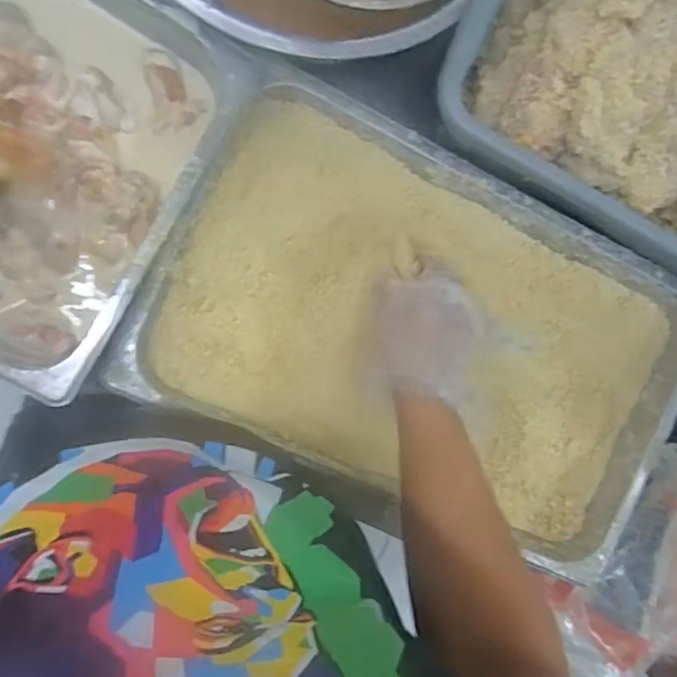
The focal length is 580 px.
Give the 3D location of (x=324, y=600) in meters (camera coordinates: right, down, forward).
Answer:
(-0.007, 0.127, 0.273)

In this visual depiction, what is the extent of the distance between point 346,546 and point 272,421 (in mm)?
140

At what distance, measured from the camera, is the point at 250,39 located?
1.554 ft

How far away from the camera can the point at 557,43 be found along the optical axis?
495 millimetres

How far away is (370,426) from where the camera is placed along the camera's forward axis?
1.865 feet

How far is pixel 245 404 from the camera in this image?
1.855ft

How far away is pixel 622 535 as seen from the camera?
58.8 cm

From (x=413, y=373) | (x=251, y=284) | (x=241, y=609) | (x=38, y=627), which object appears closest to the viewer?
(x=38, y=627)

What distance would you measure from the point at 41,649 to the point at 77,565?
0.041 meters

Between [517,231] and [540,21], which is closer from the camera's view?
[540,21]

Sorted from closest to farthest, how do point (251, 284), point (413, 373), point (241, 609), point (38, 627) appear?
point (38, 627)
point (241, 609)
point (413, 373)
point (251, 284)

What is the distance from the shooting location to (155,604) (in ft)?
0.796

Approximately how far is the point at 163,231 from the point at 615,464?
50.5 cm

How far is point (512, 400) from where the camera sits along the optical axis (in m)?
0.617

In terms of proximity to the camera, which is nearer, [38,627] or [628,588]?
[38,627]

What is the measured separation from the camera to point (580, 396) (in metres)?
0.621

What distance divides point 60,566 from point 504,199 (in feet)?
1.588

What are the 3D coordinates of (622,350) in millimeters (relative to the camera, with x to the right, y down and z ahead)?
(307, 15, 621)

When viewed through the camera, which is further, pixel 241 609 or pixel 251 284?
pixel 251 284

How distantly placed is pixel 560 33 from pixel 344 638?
0.490 metres

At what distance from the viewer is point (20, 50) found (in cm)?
49.8

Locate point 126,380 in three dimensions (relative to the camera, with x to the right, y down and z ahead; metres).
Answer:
(-0.187, 0.039, 0.518)

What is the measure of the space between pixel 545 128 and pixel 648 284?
0.669ft
